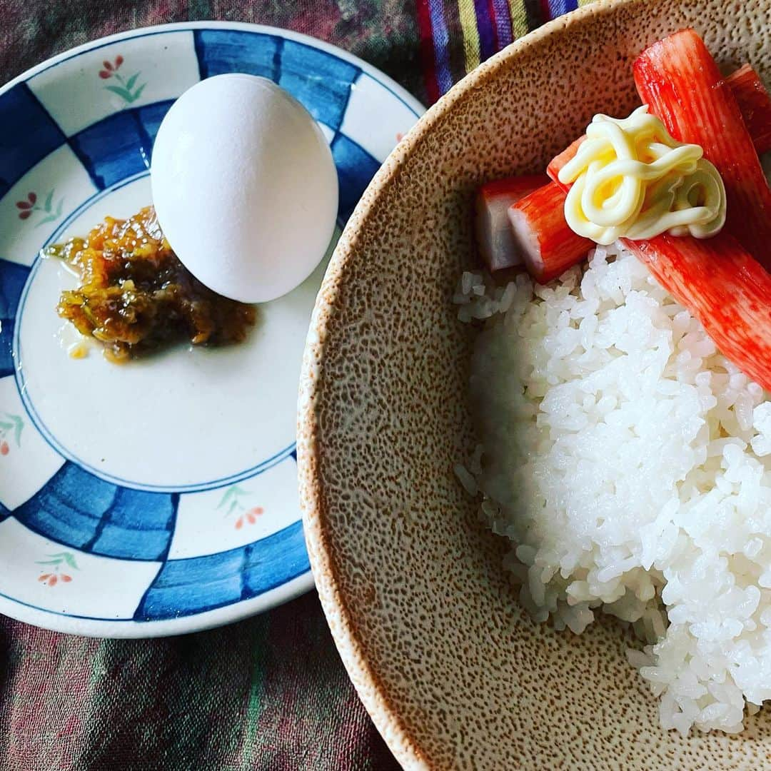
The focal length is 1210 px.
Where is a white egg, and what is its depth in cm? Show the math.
Location: (243, 186)
Edges: (218, 76), (271, 299)
Size in the image = √((271 - 218)² + (299 - 76)²) = 229 px
True size ≈ 6.1 cm
Distance = focal length · true size / size in the image = 1210 · 6.1 / 229 = 32.2 cm
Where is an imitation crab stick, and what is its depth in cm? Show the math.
Location: (546, 233)
Edges: (533, 192), (558, 275)
Size in the image = √((558 - 533)² + (275 - 192)²) = 87 px
True size ≈ 1.9 cm
Distance = focal length · true size / size in the image = 1210 · 1.9 / 87 = 26.4 cm
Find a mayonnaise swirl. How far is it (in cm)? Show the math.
Location: (640, 183)
Edges: (562, 166), (724, 200)
Size in the image = √((724 - 562)² + (200 - 166)²) = 166 px
True size ≈ 3.4 cm
Distance = focal length · true size / size in the image = 1210 · 3.4 / 166 = 24.8 cm
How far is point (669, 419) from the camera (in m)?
0.253
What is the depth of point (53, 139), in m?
0.375
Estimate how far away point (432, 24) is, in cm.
36.6
